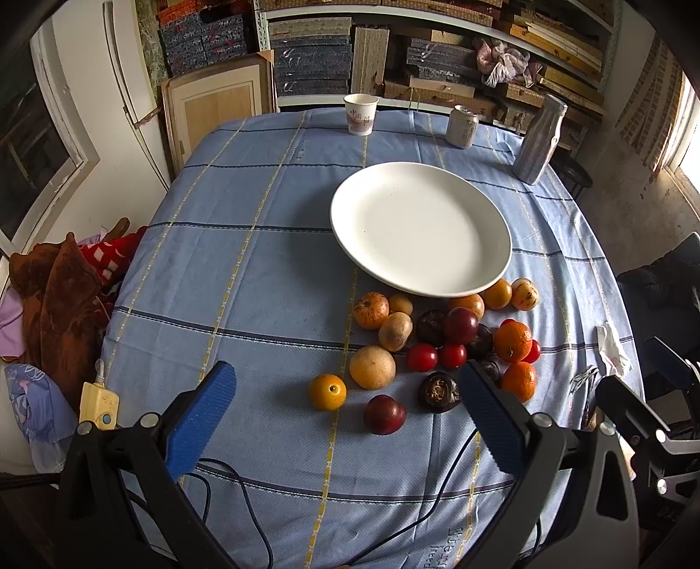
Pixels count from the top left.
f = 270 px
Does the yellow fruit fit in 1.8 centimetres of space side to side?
No.
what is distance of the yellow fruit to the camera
23.2 centimetres.
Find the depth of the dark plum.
22.0 centimetres.
